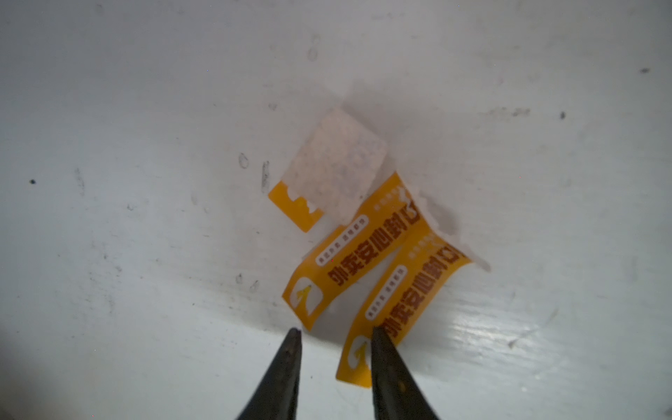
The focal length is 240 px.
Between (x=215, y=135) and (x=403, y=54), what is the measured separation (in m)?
0.073

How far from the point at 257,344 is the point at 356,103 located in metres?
0.106

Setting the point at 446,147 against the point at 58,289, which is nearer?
the point at 446,147

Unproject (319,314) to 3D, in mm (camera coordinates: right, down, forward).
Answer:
(-6, 43, 99)

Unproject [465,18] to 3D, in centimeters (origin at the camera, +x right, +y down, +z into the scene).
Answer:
(3.8, -5.1, 6.8)

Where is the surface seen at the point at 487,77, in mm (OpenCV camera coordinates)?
(45, -35, 70)

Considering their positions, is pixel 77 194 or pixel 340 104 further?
pixel 77 194

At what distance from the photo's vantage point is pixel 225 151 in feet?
0.305

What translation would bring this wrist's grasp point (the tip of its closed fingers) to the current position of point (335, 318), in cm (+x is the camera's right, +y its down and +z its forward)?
(0.0, -0.7, 0.3)

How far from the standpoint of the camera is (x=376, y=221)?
0.281 feet

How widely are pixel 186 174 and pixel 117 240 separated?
54 mm

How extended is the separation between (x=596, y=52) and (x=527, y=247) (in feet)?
0.175

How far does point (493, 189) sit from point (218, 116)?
0.100m

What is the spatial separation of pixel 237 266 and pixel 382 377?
6.9 cm

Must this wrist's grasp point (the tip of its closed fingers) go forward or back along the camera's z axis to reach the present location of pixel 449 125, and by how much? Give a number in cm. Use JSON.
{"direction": "back", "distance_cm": 2.1}

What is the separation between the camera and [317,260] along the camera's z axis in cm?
9.3

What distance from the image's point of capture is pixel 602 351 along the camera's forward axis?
0.254 feet

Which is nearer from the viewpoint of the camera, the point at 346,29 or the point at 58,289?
the point at 346,29

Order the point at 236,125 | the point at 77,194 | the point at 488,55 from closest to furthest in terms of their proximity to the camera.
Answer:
the point at 488,55
the point at 236,125
the point at 77,194

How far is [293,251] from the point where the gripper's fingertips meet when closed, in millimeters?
37

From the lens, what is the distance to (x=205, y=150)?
9.5 centimetres

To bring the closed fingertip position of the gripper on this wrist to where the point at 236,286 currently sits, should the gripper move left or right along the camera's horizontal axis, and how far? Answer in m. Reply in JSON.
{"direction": "left", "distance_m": 0.044}

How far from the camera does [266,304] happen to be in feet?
0.340

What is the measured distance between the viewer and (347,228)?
89 millimetres

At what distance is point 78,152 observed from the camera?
0.109 m

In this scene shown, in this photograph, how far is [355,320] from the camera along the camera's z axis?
0.316 ft

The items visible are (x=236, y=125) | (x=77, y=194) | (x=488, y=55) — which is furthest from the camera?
(x=77, y=194)
